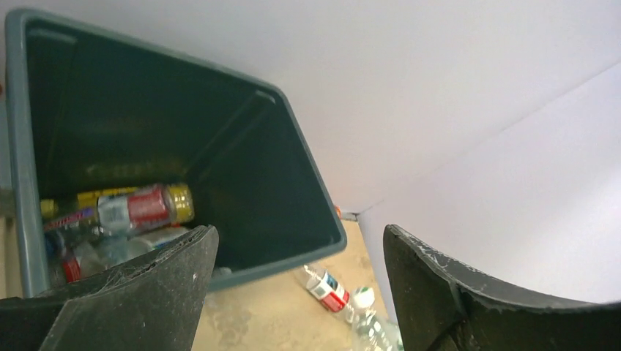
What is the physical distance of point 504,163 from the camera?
33.10 inches

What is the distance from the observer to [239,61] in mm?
455

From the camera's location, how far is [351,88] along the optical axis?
565 mm

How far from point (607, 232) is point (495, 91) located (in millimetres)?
387

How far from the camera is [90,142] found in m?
0.415

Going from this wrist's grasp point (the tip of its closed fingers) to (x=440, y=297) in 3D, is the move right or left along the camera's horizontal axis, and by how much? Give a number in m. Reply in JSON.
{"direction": "right", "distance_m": 0.040}

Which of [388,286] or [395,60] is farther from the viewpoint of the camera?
[388,286]

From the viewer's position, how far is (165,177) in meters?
0.559

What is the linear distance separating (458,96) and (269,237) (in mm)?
495

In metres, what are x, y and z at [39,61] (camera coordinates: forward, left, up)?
(0.291, 0.256, 0.109)

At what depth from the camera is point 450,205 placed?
3.033 ft

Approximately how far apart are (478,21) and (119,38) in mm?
513

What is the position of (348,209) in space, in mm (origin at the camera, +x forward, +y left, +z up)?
(1065, -115, -103)

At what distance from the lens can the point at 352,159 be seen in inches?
31.04

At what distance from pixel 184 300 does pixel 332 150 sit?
629mm

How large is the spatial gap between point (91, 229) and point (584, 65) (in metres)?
0.996

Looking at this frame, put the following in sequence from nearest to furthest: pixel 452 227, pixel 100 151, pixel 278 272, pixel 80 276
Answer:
pixel 278 272 → pixel 80 276 → pixel 100 151 → pixel 452 227

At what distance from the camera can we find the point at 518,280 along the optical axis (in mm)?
769

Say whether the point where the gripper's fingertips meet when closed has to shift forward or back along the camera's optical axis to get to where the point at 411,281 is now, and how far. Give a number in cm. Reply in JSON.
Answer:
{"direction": "back", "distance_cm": 4.3}

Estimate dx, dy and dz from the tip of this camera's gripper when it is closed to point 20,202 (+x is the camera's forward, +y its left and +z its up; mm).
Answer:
(46, 176, 9)

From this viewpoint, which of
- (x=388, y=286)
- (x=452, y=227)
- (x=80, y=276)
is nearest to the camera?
(x=80, y=276)

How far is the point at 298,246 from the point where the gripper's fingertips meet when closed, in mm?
304

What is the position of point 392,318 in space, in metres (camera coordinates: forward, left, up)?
(0.965, -0.240, -0.429)

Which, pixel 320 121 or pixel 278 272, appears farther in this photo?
pixel 320 121

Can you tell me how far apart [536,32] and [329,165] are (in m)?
0.484

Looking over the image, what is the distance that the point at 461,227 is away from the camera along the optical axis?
888 millimetres

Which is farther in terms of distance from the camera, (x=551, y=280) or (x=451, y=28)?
(x=551, y=280)
